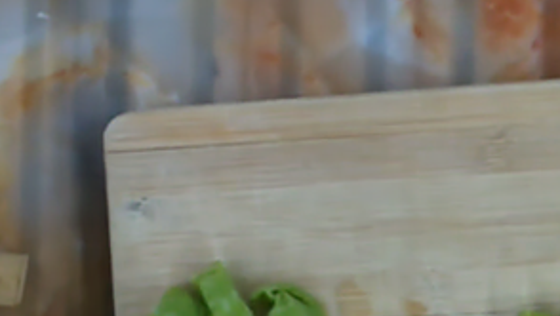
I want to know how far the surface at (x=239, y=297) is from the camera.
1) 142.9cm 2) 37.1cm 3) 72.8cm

2

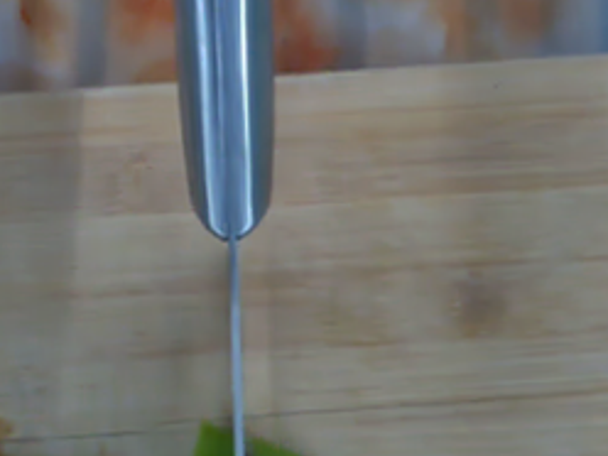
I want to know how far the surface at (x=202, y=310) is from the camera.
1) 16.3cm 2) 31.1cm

2

